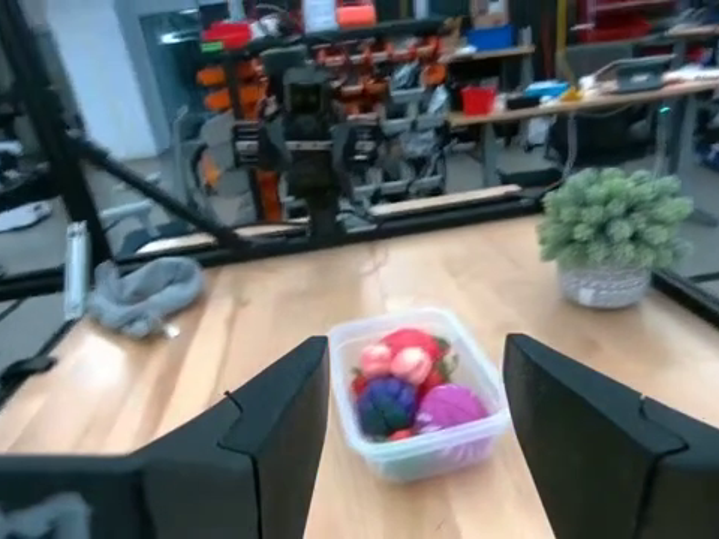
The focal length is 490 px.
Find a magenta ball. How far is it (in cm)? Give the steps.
Location: (451, 406)
Endpoints: (417, 413), (477, 398)
Size in the image = sqrt((477 - 417)^2 + (413 - 398)^2) = 62 px
True size ≈ 4.5 cm
Depth = focal length * true size / size in the image = 490 * 4.5 / 62 = 35.6 cm
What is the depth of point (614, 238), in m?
0.456
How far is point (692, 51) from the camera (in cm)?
321.6
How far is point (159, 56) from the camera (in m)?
4.101
